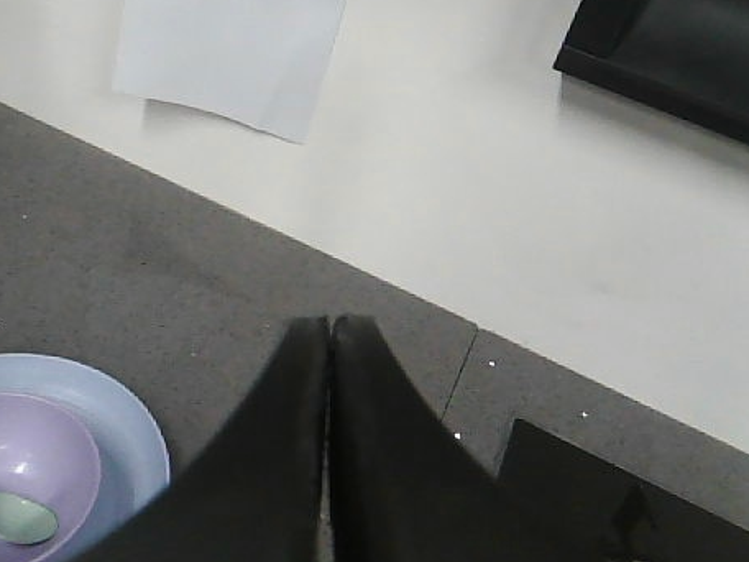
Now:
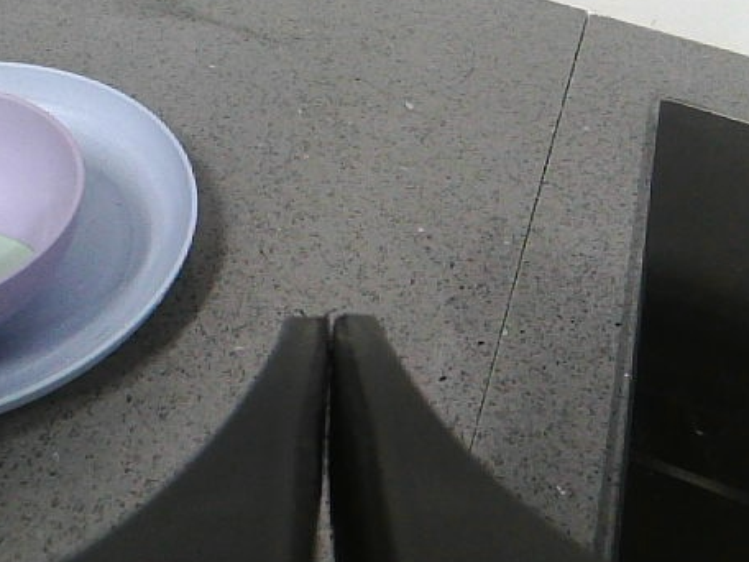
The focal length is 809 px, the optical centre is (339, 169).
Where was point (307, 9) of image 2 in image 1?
[270, 305]
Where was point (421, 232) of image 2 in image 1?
hidden
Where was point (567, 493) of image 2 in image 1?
out of view
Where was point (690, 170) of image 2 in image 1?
[523, 482]
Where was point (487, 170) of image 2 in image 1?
hidden
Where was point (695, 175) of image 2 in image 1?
[526, 487]
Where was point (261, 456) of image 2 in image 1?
on the gripper
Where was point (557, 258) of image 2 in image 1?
hidden
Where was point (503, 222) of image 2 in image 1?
hidden
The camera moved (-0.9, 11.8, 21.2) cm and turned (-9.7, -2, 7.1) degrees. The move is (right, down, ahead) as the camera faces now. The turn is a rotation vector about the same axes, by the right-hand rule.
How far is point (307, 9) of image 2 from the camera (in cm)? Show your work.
Match in image 1: (270, 305)
Lens distortion: small
Without the rotation = (270, 305) rotated by (9.7, 2, -7.1) degrees = (308, 173)
Parallax in y = 173 - 9 = 164 px
Pixels from centre = 173 - 169 = 4 px
Depth = (focal length * move down - pixels from centre * move ahead) / parallax = (809 * 11.8 - 4 * 21.2) / 164 = (9546.2 - 84.8) / 164 = 9461.4 / 164 = 57.7 cm
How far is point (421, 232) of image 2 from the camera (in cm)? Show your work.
Match in image 1: hidden, so can't triangulate
Estimated depth: about 42.0 cm
